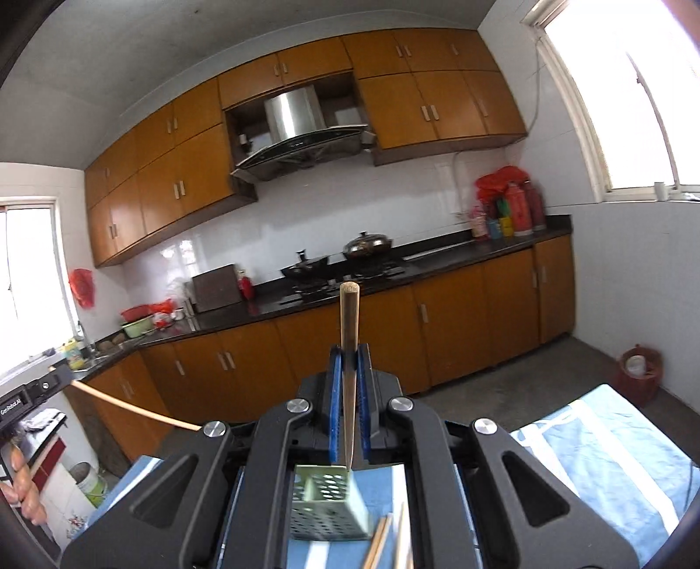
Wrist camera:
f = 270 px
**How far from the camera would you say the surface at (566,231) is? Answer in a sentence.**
In camera coordinates, the surface at (566,231) has a depth of 128.5 centimeters.

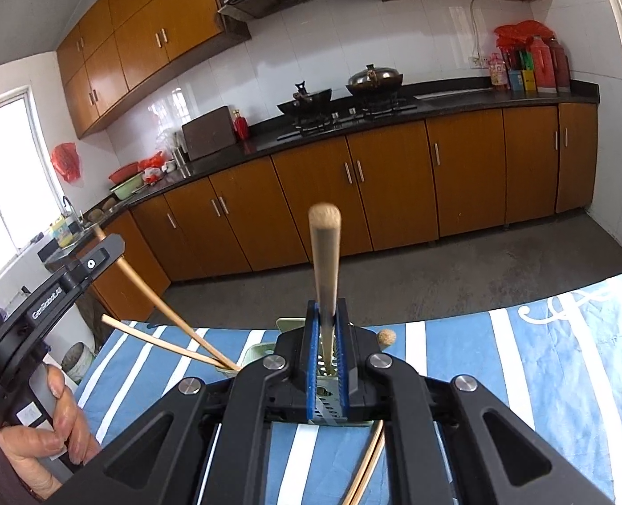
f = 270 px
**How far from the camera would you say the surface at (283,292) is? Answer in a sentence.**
In camera coordinates, the surface at (283,292) has a depth of 158.1 centimeters.

